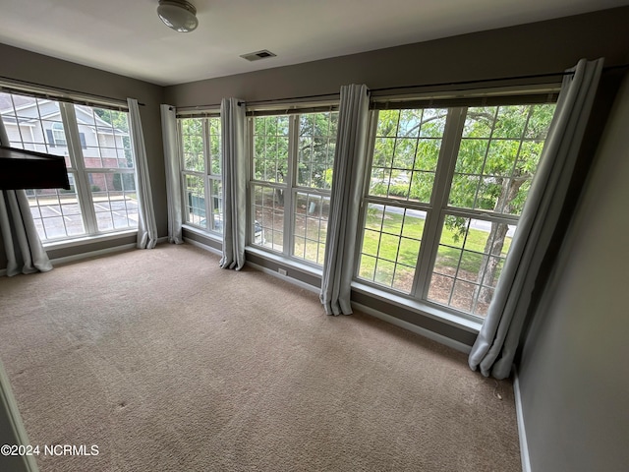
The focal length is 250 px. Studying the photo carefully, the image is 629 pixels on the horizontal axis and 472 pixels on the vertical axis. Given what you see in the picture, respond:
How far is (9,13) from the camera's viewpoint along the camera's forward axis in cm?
182

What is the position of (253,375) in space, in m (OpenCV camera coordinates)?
(-0.44, 0.99, 1.78)

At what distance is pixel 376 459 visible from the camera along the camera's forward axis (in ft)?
4.33

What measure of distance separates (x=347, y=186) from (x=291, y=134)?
975 mm

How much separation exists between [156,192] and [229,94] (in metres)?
2.01

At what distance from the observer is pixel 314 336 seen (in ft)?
7.20

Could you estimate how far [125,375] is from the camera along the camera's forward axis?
171 centimetres

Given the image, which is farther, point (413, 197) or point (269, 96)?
point (269, 96)

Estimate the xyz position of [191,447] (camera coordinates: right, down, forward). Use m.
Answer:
(-0.66, 1.13, 1.32)

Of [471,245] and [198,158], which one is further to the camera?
[198,158]

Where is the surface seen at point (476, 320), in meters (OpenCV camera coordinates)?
(1.37, 0.71, 2.10)

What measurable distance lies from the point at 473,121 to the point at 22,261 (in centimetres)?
484

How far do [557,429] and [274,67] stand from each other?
336 cm

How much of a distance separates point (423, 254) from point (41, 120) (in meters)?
4.40

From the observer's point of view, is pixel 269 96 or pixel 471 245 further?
pixel 269 96

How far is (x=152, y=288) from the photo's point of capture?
276cm

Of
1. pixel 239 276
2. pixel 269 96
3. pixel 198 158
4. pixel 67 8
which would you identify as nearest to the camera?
pixel 67 8

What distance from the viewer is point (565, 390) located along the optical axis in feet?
3.72

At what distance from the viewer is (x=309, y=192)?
2793mm

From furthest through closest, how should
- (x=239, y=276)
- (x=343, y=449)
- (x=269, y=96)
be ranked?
(x=239, y=276) > (x=269, y=96) > (x=343, y=449)

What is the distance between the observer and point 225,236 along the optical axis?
10.8 feet

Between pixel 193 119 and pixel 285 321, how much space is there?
3140 mm

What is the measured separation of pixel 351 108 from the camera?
2117 millimetres
